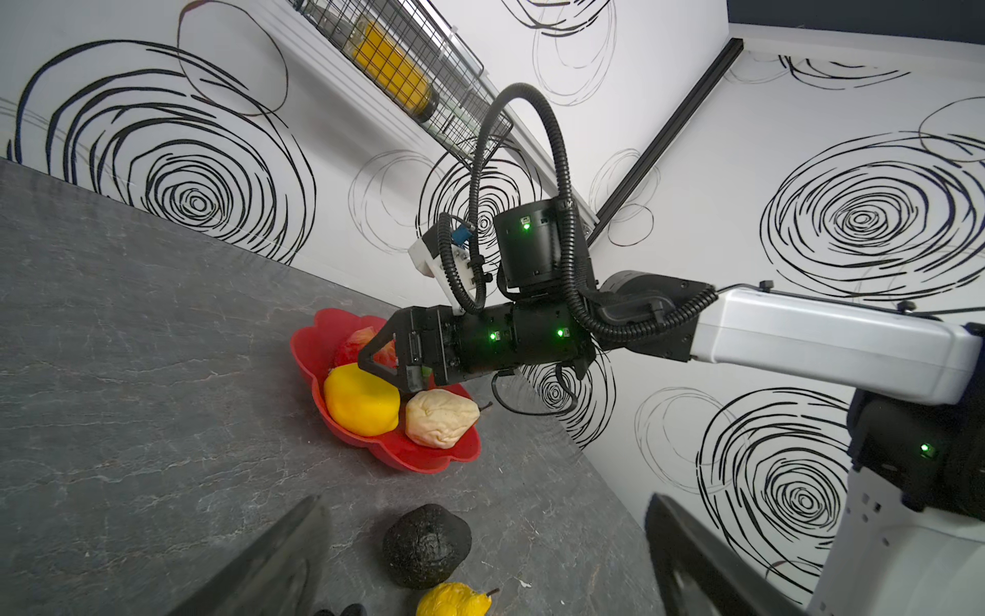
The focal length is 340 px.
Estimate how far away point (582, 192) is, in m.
0.89
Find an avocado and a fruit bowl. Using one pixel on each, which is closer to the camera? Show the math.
Avocado: at (429, 540), depth ≈ 27.4 cm
Fruit bowl: at (316, 341), depth ≈ 39.6 cm
Depths: 27.4 < 39.6
Closer: avocado
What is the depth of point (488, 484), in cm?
46.7
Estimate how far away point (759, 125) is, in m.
0.79
